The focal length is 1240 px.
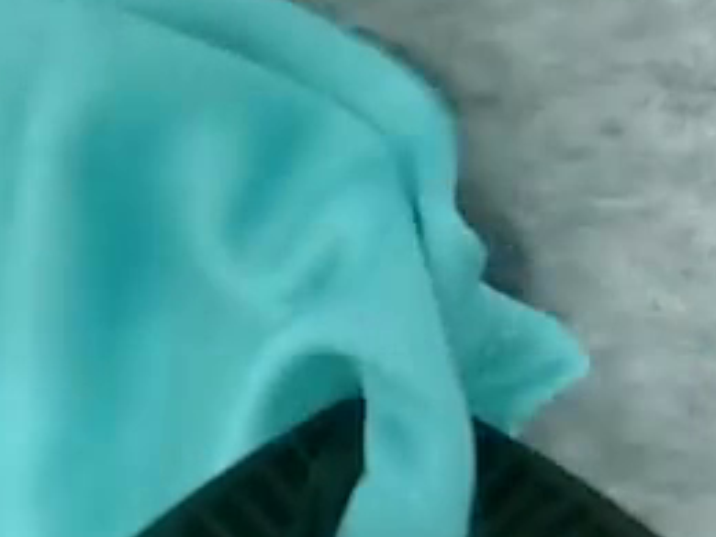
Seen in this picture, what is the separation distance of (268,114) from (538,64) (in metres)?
0.03

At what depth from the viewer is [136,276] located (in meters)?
0.13

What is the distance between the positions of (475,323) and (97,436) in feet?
0.14

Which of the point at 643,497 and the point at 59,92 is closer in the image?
the point at 59,92

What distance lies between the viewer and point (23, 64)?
124 millimetres

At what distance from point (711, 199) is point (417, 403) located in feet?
0.13

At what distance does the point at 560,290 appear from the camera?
0.14 m

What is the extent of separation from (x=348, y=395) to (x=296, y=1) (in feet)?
0.14

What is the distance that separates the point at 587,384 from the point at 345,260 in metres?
0.04

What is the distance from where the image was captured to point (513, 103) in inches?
5.22

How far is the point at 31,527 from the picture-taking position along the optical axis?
136 mm

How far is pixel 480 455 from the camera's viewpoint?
0.404 ft

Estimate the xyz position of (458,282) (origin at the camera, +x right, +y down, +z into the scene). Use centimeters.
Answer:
(1.0, 0.1, 12.6)

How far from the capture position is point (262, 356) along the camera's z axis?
0.426ft

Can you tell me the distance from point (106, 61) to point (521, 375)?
54 millimetres

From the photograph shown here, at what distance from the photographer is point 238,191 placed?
4.96 inches

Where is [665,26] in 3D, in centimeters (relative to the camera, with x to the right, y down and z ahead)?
(3.2, -2.5, 12.7)

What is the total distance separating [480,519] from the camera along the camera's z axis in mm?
115

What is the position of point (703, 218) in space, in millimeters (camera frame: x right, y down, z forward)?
(38, -5, 133)
